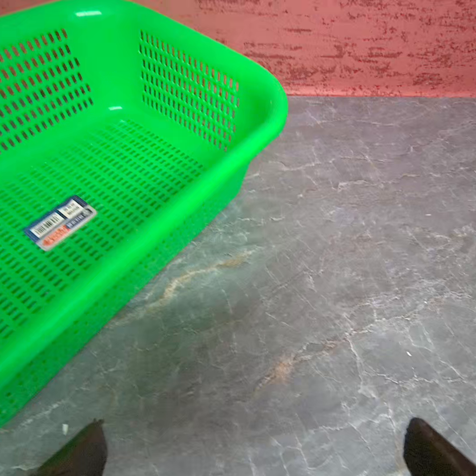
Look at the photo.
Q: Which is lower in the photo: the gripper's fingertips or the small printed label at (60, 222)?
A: the gripper's fingertips
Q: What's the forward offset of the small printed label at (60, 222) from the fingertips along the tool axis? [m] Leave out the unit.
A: 0.200
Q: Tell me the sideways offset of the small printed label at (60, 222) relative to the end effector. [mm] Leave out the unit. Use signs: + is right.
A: -178
